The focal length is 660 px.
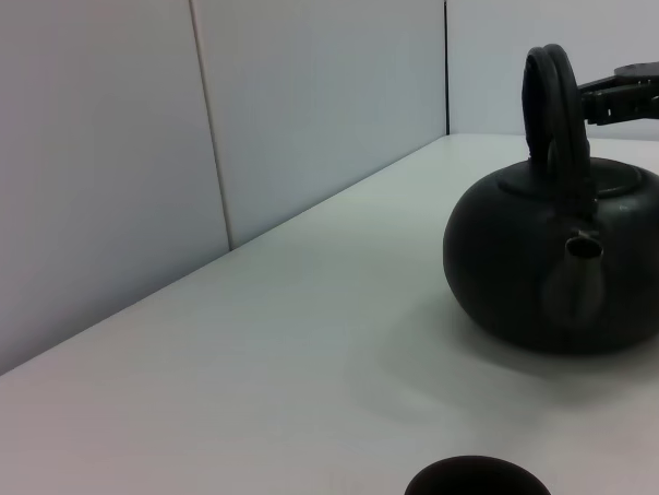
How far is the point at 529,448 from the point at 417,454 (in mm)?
49

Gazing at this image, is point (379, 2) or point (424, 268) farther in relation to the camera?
point (379, 2)

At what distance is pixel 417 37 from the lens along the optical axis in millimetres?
725

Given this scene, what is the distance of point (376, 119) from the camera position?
0.690 m

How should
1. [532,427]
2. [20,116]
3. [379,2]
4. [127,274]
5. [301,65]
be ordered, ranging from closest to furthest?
[532,427]
[20,116]
[127,274]
[301,65]
[379,2]

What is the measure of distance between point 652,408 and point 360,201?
0.360 metres

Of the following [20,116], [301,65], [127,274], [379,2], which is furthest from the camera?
[379,2]

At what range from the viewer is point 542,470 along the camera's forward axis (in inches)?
10.95

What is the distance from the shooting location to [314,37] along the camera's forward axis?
1.922 ft

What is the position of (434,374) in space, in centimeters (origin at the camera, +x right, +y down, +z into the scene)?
(5.6, 6.7, 35.1)

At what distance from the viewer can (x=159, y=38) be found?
0.456 meters

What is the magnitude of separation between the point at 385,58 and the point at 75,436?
48.7 cm

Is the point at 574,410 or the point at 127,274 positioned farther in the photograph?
the point at 127,274

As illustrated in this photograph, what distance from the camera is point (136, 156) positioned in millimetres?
459

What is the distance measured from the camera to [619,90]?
0.339 meters

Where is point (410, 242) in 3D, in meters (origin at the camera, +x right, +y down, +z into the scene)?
(0.064, -0.004, 0.523)

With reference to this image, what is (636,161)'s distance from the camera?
2.126 feet

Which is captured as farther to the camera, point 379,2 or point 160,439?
point 379,2

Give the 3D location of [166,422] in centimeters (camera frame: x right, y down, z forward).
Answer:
(-8.2, 8.8, 33.7)

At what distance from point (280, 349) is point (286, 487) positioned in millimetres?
115

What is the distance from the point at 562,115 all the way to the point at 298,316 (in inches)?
8.08

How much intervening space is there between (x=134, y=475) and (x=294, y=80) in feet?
1.217

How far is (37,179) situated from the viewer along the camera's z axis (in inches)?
15.97
